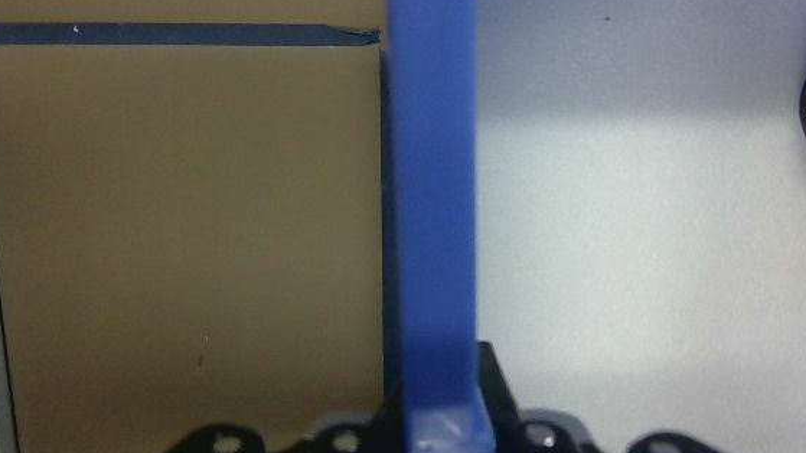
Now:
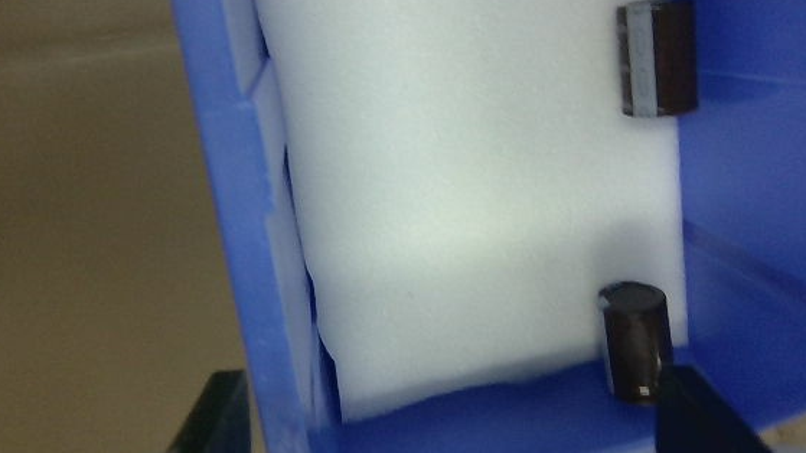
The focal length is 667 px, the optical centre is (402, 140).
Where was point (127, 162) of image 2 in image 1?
out of view
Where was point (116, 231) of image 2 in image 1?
out of view
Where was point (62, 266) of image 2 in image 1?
out of view
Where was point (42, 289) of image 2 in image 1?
out of view
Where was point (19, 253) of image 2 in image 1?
out of view
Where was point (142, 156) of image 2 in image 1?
out of view
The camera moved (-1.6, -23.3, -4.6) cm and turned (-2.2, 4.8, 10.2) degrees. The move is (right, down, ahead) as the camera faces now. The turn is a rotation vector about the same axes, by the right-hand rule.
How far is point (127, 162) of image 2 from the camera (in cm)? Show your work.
Match in image 1: out of view, so can't triangulate
Depth ≈ 29.8 cm
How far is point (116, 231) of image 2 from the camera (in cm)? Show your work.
Match in image 1: out of view, so can't triangulate
Depth ≈ 30.3 cm
